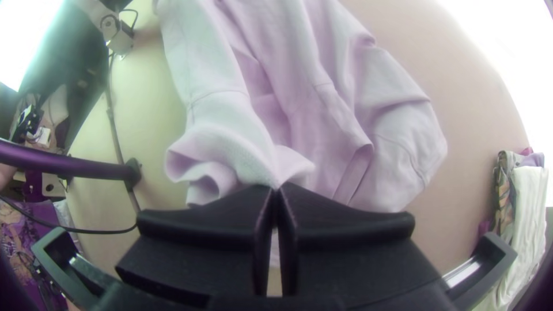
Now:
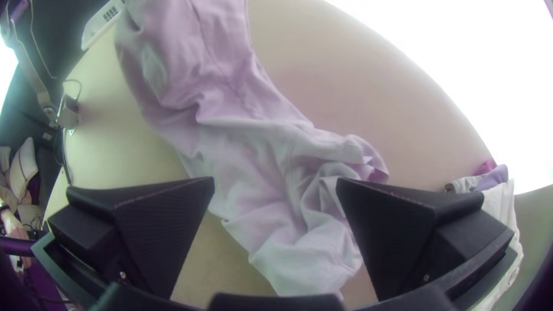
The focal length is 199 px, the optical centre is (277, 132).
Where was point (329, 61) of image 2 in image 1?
[409, 17]
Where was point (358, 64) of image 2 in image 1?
[432, 26]
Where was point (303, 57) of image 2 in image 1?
[387, 8]
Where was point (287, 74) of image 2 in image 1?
[373, 18]
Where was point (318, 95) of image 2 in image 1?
[401, 41]
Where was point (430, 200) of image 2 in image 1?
on the gripper
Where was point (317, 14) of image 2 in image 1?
out of view
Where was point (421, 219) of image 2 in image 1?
on the gripper
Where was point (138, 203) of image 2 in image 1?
on the gripper
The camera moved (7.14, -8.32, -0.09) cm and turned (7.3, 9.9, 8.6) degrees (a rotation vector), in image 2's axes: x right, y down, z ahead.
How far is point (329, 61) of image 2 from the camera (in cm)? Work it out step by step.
Match in image 1: (409, 17)
Lens distortion: too large to triangulate
Depth by eye ≈ 32.6 cm
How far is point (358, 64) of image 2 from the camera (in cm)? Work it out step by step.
Match in image 1: (432, 26)
Lens distortion: too large to triangulate
Depth by eye ≈ 32.4 cm
